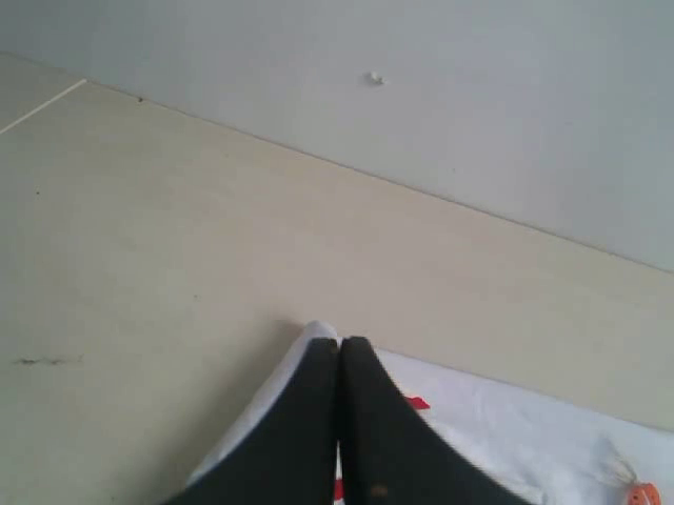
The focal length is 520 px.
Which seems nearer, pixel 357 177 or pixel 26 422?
pixel 26 422

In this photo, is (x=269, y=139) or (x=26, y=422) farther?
(x=269, y=139)

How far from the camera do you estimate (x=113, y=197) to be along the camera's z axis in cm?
56.1

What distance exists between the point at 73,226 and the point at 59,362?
161 millimetres

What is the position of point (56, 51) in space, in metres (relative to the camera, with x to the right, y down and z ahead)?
(-0.393, -0.256, 0.738)

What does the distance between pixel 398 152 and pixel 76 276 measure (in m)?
0.34

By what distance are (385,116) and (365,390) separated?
463 millimetres

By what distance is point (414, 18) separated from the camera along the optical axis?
1.449 ft

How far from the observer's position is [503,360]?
0.42m

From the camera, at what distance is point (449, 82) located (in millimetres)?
465

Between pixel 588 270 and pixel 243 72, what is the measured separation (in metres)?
0.41

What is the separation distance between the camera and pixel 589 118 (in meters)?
0.42

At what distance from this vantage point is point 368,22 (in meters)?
0.47

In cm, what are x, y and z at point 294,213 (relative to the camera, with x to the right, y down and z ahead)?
(-4.4, -2.1, 55.7)

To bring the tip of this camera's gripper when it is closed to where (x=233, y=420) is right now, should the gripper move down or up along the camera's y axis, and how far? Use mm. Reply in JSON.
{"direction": "down", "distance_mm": 104}

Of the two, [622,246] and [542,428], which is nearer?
[542,428]

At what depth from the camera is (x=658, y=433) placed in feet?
1.22

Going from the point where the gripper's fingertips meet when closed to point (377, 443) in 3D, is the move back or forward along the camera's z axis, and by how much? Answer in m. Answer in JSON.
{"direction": "back", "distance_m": 0.045}

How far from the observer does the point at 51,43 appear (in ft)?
2.40

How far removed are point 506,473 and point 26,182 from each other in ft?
1.78

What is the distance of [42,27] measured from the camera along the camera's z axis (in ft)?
2.34

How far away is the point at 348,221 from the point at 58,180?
32.0 cm

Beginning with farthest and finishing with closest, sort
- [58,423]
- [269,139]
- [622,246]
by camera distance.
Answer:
[269,139] → [622,246] → [58,423]

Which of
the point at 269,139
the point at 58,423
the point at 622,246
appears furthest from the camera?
the point at 269,139

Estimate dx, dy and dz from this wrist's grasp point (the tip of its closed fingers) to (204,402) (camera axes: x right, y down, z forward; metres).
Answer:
(-0.100, 0.094, 0.272)

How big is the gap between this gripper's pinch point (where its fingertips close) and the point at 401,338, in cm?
33.2

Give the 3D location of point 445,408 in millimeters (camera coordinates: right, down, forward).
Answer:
(84, 134, 396)
